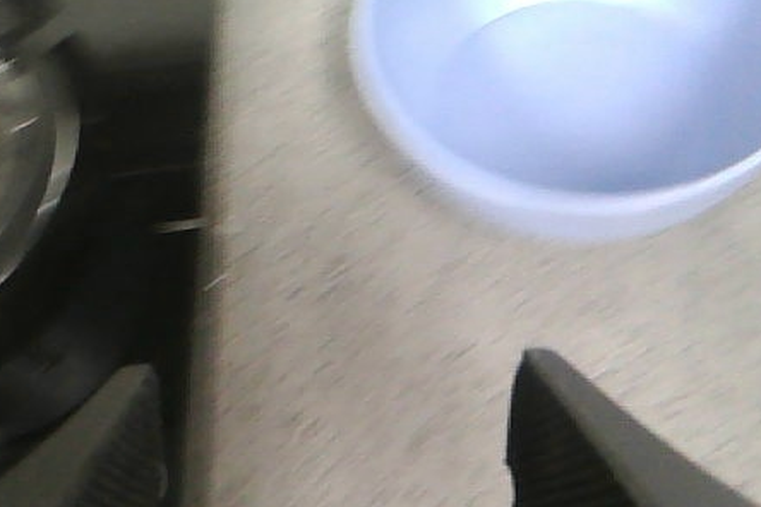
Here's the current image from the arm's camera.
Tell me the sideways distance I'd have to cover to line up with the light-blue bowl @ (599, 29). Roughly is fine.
right 4 inches
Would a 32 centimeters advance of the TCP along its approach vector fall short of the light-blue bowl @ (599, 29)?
no
